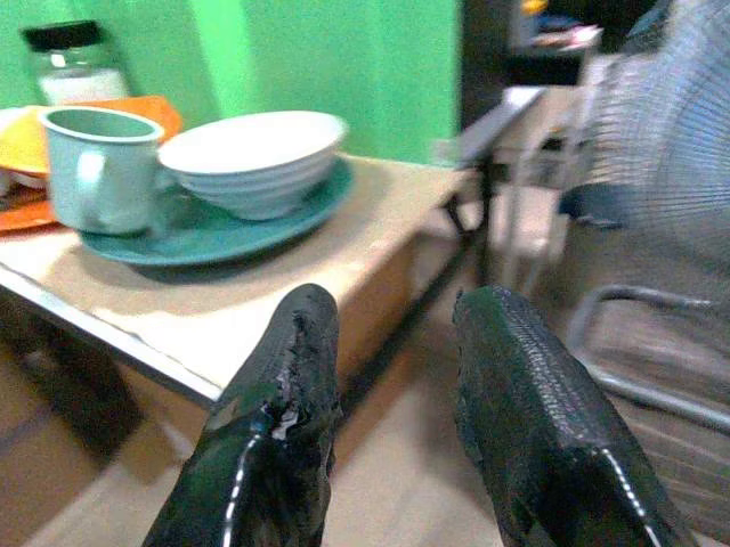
**From the camera, how far is pixel (172,340)? I need it in cm. Number only.**
29.5

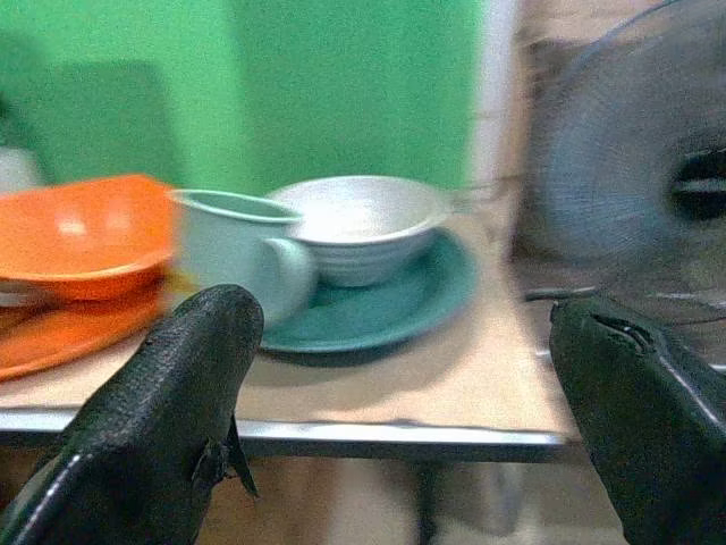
**From the camera, how far is pixel (260,224)? I need it in cm. Number only.**
25.4

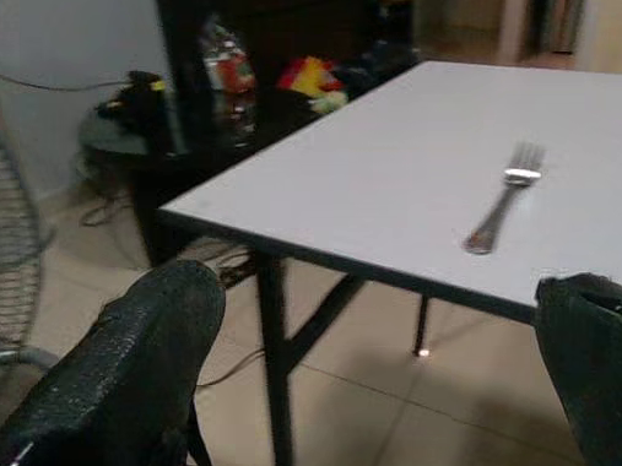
**From the camera, how far is pixel (498,164)? I need it in cm. Number only.**
51.2

